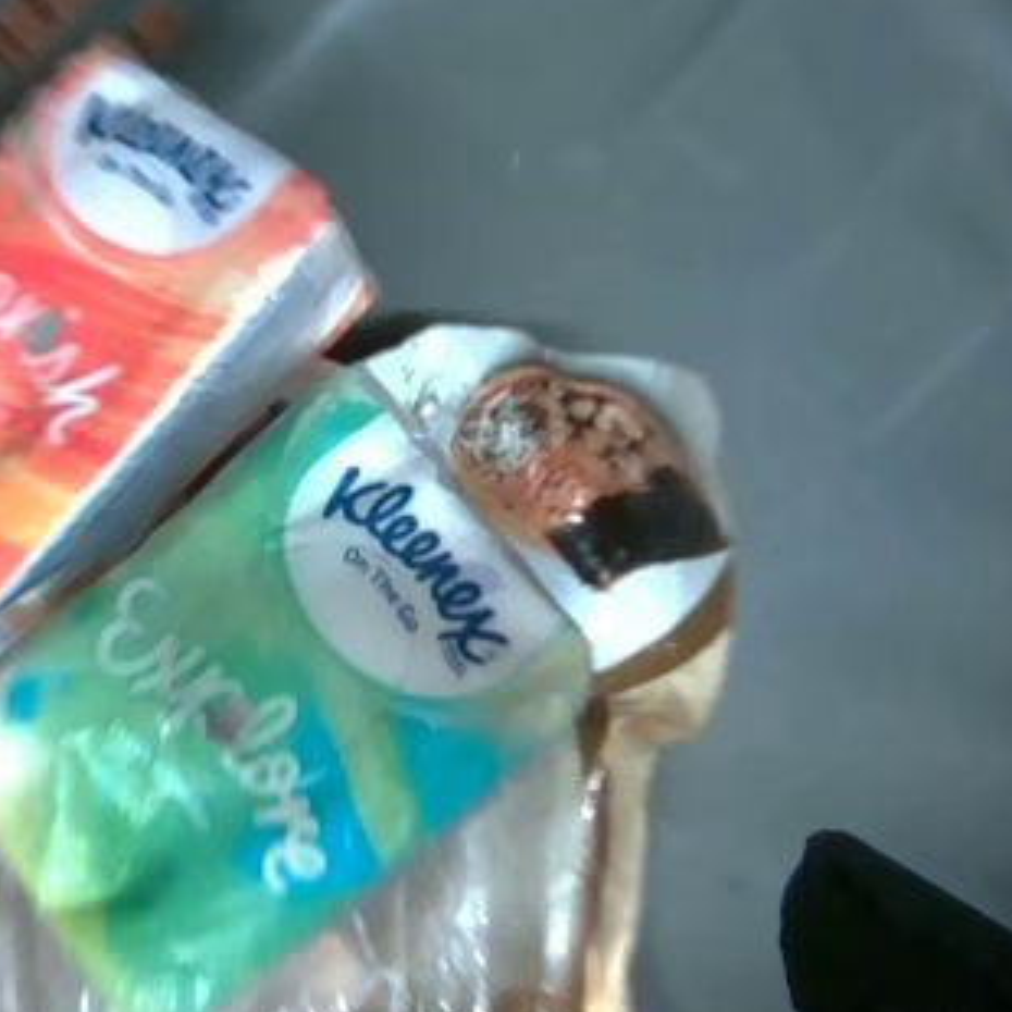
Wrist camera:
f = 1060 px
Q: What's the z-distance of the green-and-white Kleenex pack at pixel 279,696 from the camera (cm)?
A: About 13.0 cm from the camera.
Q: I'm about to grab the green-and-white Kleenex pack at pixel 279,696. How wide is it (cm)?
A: Around 5.1 cm, I'd say.
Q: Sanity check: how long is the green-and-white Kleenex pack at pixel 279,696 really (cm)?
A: It measures roughly 7.3 cm.
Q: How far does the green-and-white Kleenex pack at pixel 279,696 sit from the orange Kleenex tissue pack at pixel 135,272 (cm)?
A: That's roughly 6.3 cm.
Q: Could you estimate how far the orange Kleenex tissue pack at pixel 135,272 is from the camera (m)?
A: Looks like 0.149 m.
